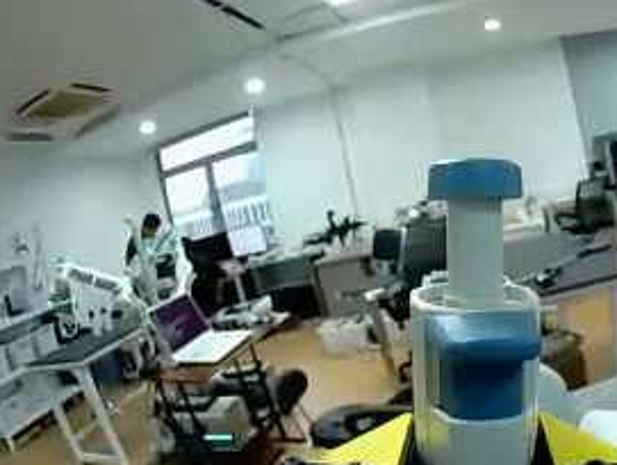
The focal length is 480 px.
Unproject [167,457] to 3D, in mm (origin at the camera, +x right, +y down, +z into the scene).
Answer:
(-992, 1363, 2769)

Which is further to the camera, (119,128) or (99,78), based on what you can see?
(119,128)

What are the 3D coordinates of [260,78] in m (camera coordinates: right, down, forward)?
(-0.531, -1.470, 4.581)

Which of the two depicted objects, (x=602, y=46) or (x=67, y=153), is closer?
(x=602, y=46)

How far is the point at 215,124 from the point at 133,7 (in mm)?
3323

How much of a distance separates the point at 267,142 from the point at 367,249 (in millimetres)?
2191

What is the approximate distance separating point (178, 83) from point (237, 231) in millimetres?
2212

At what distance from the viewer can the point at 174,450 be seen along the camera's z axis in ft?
8.696

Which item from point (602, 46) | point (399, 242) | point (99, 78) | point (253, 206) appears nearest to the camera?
point (399, 242)

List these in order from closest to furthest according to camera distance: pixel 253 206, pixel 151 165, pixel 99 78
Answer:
pixel 99 78
pixel 253 206
pixel 151 165

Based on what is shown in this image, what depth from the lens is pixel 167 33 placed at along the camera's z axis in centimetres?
311.5

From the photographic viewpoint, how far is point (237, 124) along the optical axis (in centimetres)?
581.0

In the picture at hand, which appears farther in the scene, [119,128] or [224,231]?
[224,231]

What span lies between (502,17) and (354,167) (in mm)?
2302

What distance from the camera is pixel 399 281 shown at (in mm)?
2474

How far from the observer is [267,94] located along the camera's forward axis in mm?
5228

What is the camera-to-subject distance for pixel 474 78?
15.953 feet

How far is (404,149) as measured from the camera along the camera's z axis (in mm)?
5142

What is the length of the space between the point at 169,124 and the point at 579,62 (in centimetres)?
472.0

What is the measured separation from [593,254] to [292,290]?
3857 mm

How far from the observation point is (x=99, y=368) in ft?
14.945

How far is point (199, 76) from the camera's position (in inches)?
160.84

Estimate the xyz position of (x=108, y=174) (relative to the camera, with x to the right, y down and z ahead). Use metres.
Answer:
(-2.621, -0.708, 5.802)
